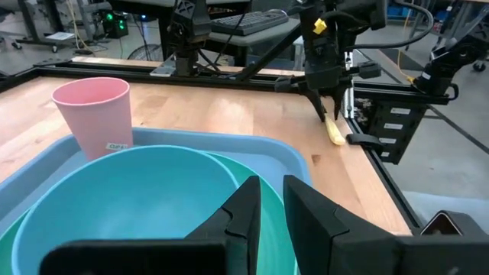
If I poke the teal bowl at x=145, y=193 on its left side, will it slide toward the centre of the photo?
Yes.
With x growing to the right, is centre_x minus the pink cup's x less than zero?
No.
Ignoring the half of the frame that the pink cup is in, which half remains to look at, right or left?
Right.
